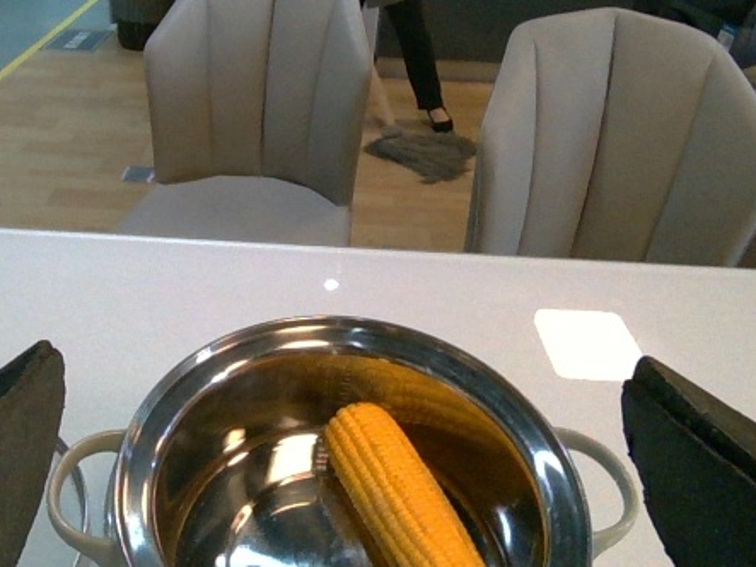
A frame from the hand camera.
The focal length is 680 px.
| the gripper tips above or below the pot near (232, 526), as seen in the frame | above |
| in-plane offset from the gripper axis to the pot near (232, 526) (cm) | 3.8 to the left; 31.1 down |
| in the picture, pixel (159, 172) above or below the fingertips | above |
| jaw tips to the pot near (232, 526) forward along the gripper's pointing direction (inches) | 8.0 |
